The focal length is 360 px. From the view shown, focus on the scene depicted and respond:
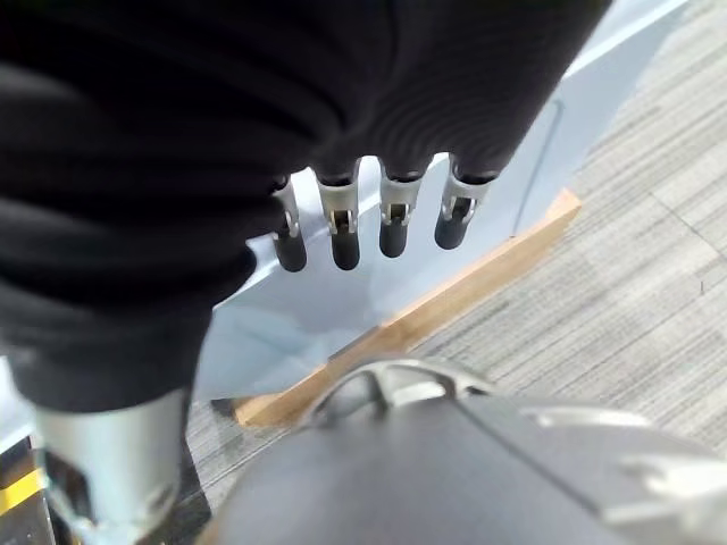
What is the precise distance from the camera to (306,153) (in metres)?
0.070

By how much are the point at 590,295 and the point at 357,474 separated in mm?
641

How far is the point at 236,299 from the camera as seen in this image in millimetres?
258

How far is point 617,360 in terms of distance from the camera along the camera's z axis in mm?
580

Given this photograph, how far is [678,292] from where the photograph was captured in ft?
1.932

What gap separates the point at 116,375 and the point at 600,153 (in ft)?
2.783

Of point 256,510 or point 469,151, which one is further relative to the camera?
point 256,510

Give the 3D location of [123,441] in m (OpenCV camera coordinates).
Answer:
(-0.056, 0.038, 0.091)

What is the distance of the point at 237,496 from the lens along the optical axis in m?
0.137

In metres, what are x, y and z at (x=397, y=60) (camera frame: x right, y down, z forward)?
(0.009, -0.040, 0.063)

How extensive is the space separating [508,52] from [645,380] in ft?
2.265

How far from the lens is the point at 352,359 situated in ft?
1.804

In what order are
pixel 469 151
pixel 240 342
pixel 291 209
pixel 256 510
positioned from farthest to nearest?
pixel 240 342
pixel 291 209
pixel 256 510
pixel 469 151

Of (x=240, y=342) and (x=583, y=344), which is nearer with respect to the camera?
(x=240, y=342)

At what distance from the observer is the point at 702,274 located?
1.932ft

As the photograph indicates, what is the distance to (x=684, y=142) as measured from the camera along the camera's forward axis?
0.657 m

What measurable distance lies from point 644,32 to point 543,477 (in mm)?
352

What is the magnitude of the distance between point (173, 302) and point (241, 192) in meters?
0.024

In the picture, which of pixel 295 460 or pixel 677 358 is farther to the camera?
pixel 677 358

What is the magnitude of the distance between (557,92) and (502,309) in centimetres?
41.0

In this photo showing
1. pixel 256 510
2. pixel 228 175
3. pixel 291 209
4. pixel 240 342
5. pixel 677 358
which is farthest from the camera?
pixel 677 358

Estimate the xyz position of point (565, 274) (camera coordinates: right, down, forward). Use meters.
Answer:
(0.383, -0.028, 0.632)

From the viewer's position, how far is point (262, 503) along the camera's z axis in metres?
0.125
